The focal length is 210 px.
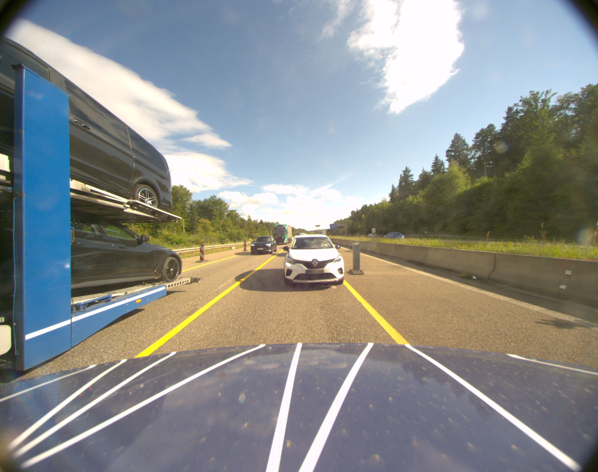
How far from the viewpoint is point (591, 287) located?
4176mm

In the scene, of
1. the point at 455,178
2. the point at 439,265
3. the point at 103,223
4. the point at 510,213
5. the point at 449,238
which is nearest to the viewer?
the point at 103,223

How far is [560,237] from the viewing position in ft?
73.5

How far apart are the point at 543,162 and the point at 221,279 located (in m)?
37.9

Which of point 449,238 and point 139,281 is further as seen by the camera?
point 449,238

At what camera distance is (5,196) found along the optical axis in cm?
231

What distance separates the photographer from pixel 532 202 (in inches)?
1009

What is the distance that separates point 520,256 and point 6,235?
399 inches

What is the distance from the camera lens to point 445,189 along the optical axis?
40007 mm

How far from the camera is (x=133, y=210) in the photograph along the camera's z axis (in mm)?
3898

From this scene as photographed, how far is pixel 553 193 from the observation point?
2439 cm

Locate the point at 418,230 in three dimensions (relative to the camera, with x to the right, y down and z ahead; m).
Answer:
(29.34, -1.84, 51.96)

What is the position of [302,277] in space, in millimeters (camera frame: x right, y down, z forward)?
(64, 1045, 5623)

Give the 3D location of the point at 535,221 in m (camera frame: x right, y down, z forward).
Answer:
(28.12, -2.06, 25.15)

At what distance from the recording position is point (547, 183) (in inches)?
968

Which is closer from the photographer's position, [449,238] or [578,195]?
[578,195]

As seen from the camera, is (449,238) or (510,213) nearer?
(510,213)

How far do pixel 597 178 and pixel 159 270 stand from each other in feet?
112

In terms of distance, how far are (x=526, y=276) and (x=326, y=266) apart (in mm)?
5145

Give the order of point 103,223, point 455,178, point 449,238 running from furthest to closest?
1. point 455,178
2. point 449,238
3. point 103,223

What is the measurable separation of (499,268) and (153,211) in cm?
949

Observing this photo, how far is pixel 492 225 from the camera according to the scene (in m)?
30.5

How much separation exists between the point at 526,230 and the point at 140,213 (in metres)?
39.4
